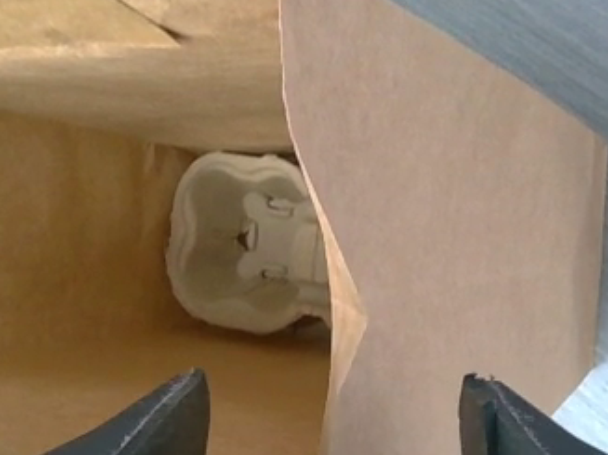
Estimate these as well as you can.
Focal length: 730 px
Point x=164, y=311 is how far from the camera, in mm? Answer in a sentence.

The distance from the camera to point x=164, y=311 is 483 mm.

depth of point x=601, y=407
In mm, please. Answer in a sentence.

The distance from the camera to point x=601, y=407 is 375 mm.

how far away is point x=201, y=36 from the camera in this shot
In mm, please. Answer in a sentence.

Along the camera's viewing axis, point x=201, y=36 is 173 mm out.

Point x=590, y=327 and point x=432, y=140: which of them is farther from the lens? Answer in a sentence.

Of point x=590, y=327 and point x=432, y=140, the one farther from the camera is point x=590, y=327.

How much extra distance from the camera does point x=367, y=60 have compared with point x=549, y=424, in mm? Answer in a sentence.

With point x=549, y=424 set to zero depth, point x=367, y=60 sits at 25 mm.

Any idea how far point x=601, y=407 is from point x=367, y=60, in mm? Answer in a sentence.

Point x=601, y=407 and point x=367, y=60 sit about 311 mm from each other.

